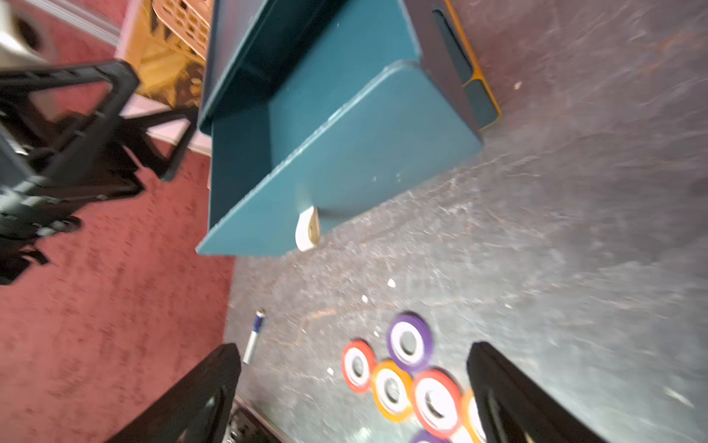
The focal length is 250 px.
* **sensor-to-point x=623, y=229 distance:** 183 mm
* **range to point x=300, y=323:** 425 mm
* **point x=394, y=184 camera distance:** 132 mm
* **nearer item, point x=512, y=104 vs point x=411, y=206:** Point x=512, y=104
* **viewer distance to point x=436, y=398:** 252 mm
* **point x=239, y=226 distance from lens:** 149 mm
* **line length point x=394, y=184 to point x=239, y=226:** 94 mm
